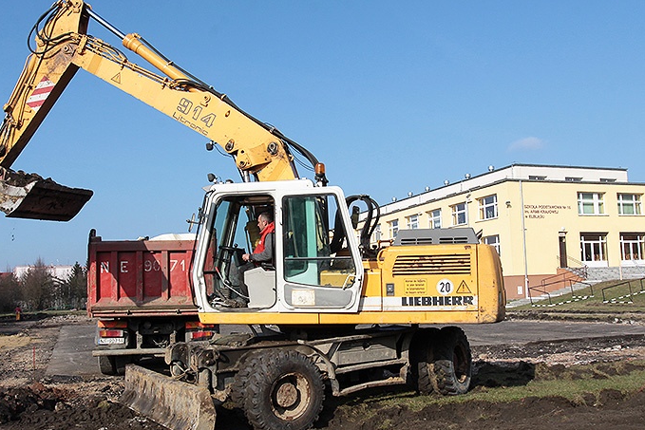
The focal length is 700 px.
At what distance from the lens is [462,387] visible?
31.8 feet

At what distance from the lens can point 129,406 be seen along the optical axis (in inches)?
347

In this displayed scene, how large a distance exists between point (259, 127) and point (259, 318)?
2.79 m

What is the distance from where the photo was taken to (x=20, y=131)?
10491 millimetres

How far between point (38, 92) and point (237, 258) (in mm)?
4466

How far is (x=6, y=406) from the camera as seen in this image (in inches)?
353

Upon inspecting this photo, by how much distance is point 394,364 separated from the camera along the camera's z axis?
9261 mm

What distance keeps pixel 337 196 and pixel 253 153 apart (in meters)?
1.71

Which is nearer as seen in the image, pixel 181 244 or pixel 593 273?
pixel 181 244

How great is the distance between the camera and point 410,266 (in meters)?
8.76

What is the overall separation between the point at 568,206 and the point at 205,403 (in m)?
45.6

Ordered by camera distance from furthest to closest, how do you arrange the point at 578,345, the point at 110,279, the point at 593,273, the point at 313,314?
the point at 593,273
the point at 578,345
the point at 110,279
the point at 313,314

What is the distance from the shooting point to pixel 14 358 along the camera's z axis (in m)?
20.5

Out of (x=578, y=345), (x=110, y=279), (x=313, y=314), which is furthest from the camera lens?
(x=578, y=345)

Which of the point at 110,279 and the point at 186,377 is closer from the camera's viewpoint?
the point at 186,377

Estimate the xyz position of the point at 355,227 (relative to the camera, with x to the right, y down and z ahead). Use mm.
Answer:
(410, 154, 8673)

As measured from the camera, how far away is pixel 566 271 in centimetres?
4742

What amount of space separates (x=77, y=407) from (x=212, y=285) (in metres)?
2.87

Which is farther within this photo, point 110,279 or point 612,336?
point 612,336

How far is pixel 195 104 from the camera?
9937 mm

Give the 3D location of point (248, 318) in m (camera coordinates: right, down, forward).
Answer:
(-0.88, 1.23, 8.25)

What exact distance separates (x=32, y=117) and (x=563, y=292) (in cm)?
4021

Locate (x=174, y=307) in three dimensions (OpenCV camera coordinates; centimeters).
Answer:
(-270, 168, 1262)
